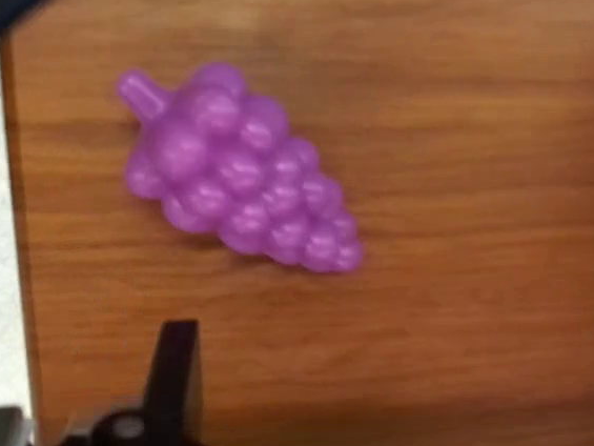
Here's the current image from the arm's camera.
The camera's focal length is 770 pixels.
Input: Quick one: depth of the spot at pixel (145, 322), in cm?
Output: 22.4 cm
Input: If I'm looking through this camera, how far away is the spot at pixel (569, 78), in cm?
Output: 22.5 cm
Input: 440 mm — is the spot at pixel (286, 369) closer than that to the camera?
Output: yes
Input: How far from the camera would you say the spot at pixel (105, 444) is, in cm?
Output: 10.8 cm
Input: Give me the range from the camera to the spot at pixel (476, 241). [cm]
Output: 22.8 cm
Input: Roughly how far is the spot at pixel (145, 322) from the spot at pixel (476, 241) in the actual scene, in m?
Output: 0.100 m
